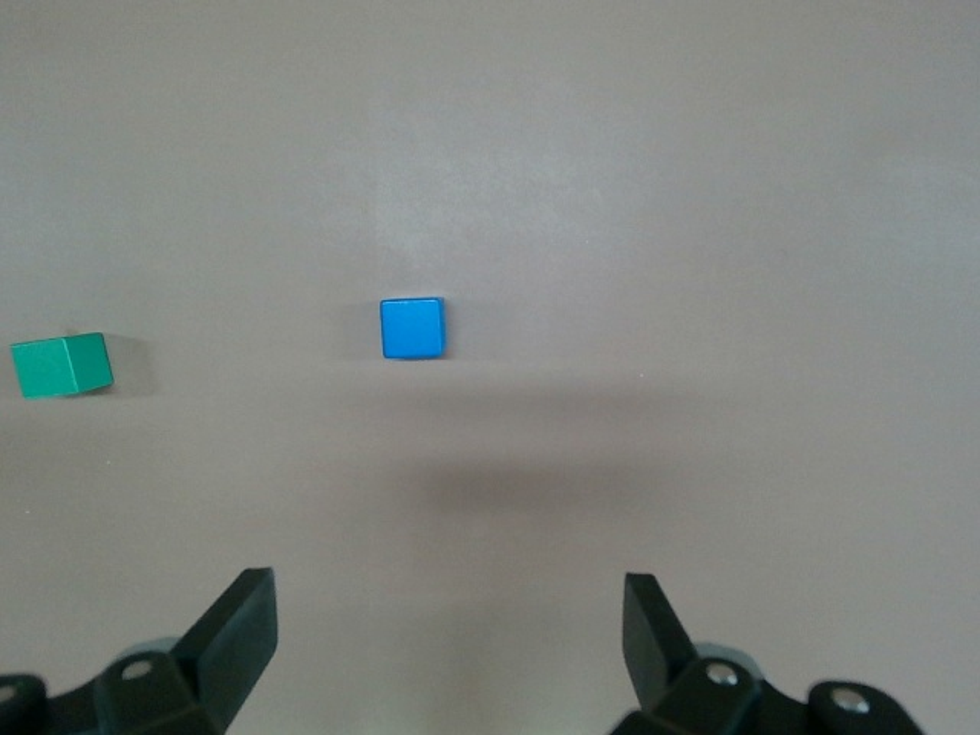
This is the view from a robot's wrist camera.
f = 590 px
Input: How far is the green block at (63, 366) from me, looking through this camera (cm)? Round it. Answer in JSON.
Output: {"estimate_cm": 51}
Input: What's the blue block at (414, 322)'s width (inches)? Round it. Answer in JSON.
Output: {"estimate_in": 2}
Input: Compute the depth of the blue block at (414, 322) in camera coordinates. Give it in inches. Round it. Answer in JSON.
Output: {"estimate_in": 20}
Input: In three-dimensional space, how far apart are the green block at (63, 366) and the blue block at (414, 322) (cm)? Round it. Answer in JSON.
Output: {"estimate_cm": 31}
